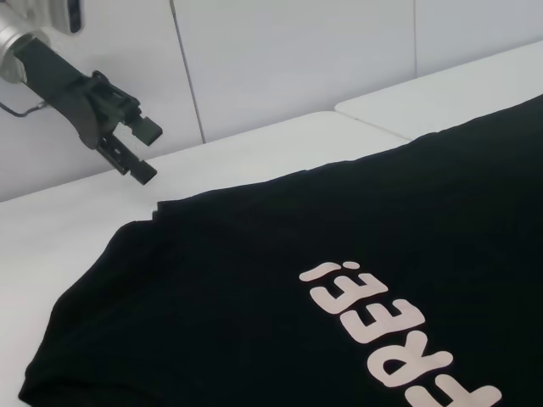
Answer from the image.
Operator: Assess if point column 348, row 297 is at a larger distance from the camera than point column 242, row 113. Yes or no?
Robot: No.
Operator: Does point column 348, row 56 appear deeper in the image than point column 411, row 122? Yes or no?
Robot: Yes.
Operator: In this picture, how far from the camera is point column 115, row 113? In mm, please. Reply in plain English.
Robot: Point column 115, row 113 lies at roughly 509 millimeters from the camera.
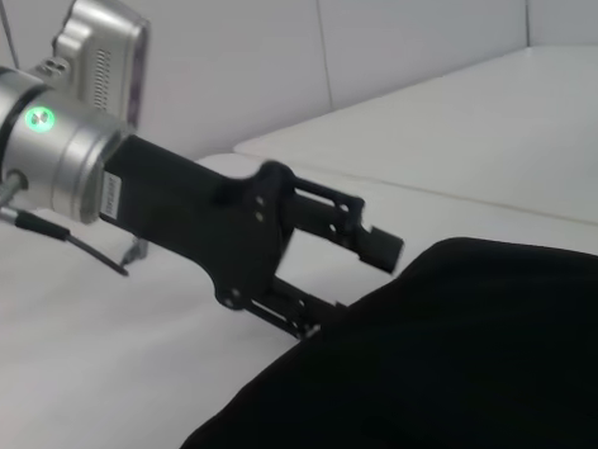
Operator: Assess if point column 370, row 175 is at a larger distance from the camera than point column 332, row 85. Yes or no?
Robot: No.
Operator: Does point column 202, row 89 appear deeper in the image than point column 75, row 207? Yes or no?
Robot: Yes.
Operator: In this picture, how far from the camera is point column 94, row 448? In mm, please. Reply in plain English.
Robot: Point column 94, row 448 lies at roughly 365 millimeters from the camera.
